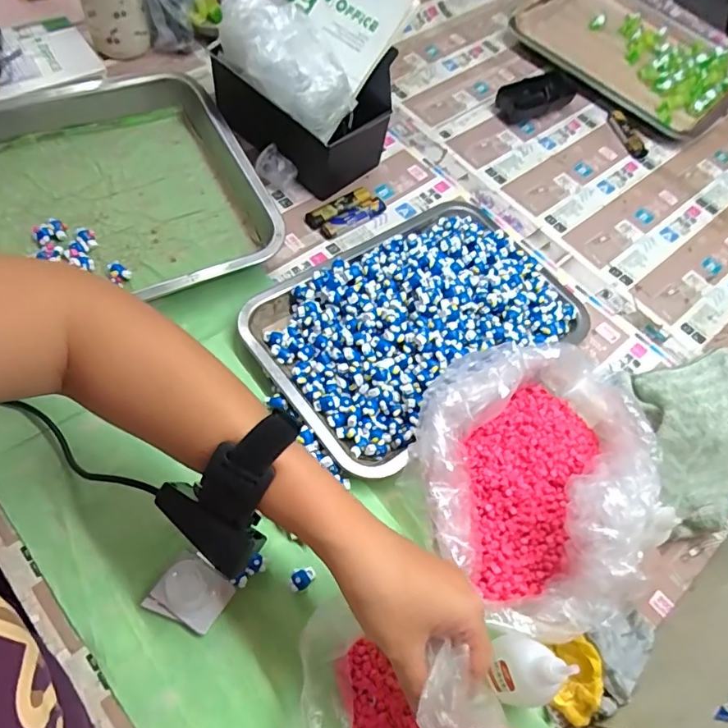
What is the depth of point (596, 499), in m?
0.35
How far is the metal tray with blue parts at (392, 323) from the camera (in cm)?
48.3
